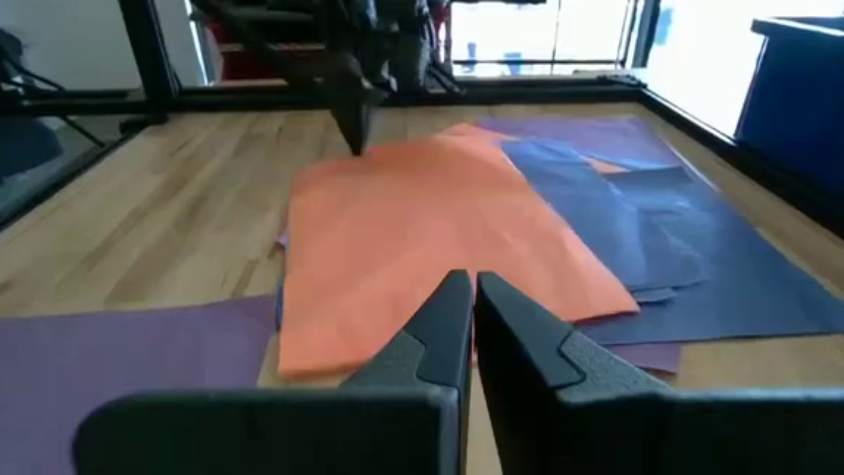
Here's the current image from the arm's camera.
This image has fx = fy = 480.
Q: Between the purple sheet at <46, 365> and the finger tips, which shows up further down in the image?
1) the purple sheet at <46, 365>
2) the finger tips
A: 1) the purple sheet at <46, 365>
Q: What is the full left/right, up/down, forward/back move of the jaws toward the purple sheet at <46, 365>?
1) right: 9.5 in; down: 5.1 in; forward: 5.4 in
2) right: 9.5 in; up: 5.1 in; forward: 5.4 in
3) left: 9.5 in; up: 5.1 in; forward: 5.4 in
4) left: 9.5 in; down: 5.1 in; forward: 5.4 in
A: 4) left: 9.5 in; down: 5.1 in; forward: 5.4 in
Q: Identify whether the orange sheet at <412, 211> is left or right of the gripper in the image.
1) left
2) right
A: 1) left
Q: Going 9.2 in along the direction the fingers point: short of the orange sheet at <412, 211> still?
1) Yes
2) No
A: 1) Yes
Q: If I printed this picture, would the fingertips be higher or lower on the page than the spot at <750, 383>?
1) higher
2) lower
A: 1) higher
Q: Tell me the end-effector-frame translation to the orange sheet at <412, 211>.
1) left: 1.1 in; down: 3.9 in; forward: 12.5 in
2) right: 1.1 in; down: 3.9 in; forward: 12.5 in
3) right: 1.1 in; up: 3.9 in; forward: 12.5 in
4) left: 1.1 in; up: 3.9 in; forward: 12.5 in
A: 1) left: 1.1 in; down: 3.9 in; forward: 12.5 in
